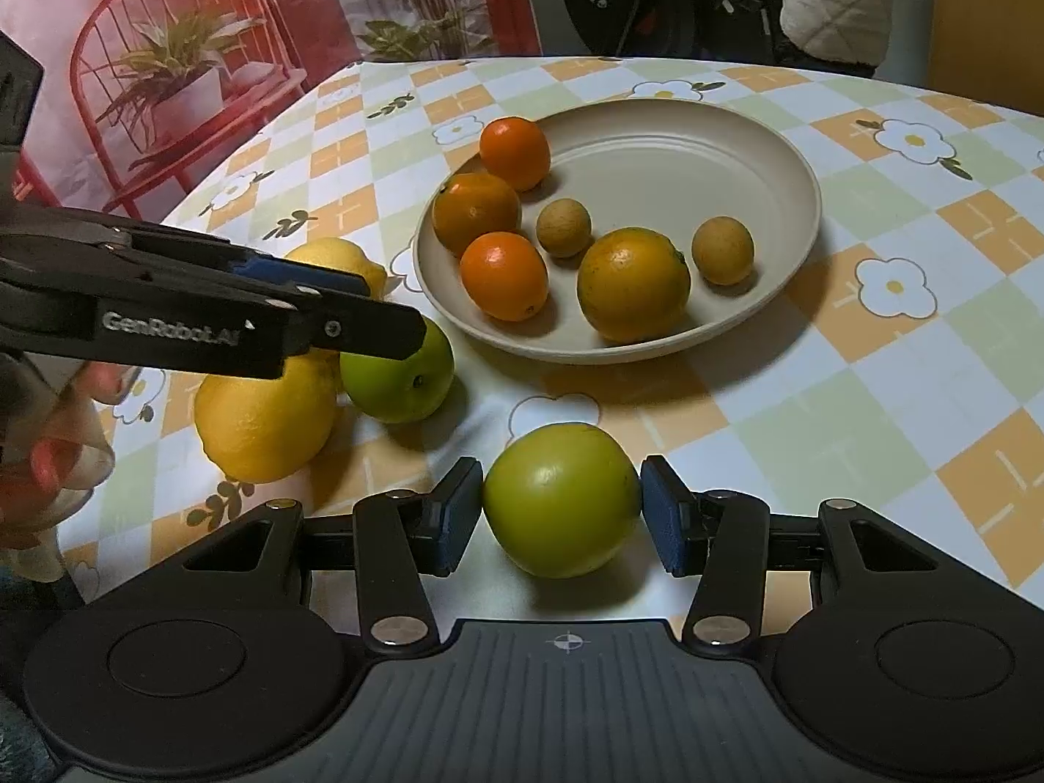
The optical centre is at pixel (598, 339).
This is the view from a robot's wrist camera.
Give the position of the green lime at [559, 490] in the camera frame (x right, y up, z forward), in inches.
0.0, -1.4, 5.2

